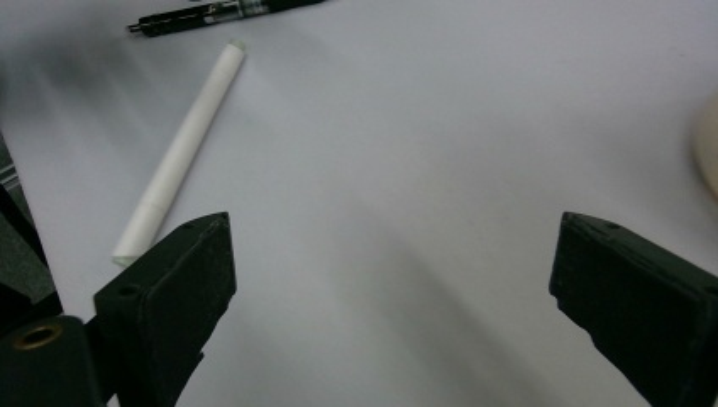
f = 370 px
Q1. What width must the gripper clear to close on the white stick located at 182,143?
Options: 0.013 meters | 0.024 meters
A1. 0.013 meters

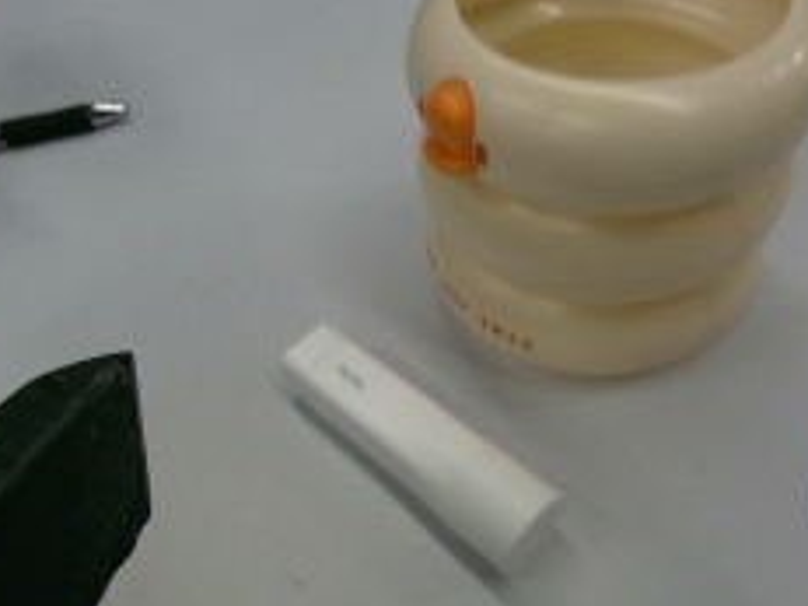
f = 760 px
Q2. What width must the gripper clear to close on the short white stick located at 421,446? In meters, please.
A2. 0.021 meters

